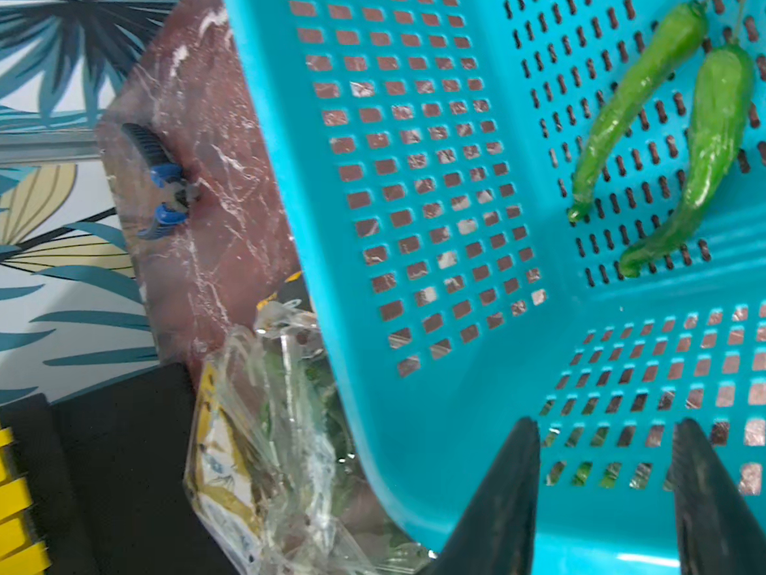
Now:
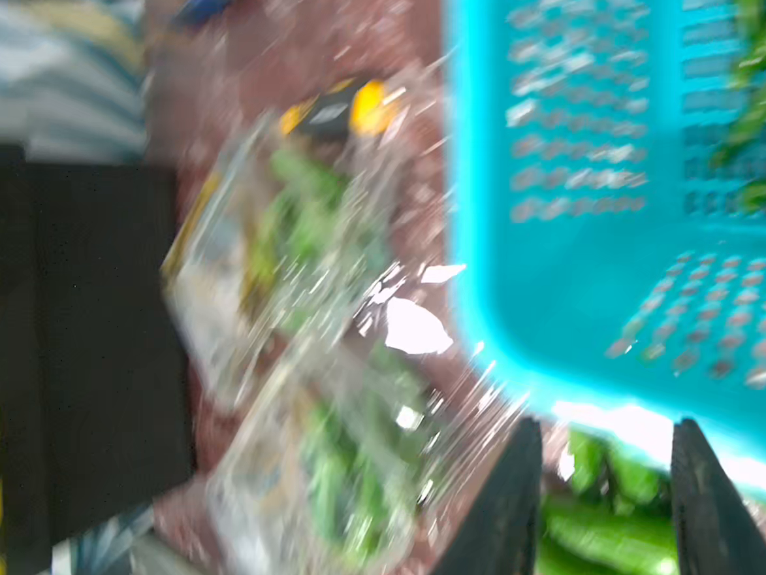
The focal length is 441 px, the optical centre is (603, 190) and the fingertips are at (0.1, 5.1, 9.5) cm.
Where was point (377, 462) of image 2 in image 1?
out of view
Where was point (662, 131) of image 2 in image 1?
[546, 218]
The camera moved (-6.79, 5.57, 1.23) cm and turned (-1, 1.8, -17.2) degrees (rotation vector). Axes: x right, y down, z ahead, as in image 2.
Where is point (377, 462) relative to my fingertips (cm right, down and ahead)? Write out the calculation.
In image 1: out of view, so can't triangulate
Depth by eye ~ 25.7 cm
Right of the camera ~ -13.2 cm
Down from the camera ~ 14.9 cm
Offset = (right, down, depth) - fingertips = (-13.2, 14.9, 25.7) - (0.1, 5.1, 9.5) = (-13.3, 9.8, 16.2) cm
Between the fingers? no
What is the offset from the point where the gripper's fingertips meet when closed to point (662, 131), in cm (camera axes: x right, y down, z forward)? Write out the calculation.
In image 1: (546, 218)
Lens distortion: small
Corrected for the turn = (546, 218) rotated by (1, -1.8, 17.2) degrees = (527, 190)
Shift in x = 527 - 662 = -135 px
Pixels from centre = 527 - 603 = -76 px
Depth = (focal length * move right - pixels from centre * move ahead) / shift = (441 * (-6.79) - (-76) * 1.23) / (-135) = (-2994.39 - (-93.48)) / (-135) = -2900.91 / (-135) = 21.5 cm
Right of the camera ~ 2.9 cm
Down from the camera ~ -2.7 cm
Offset = (right, down, depth) - fingertips = (2.9, -2.7, 21.5) - (0.1, 5.1, 9.5) = (2.8, -7.8, 12.0) cm
Between the fingers? no
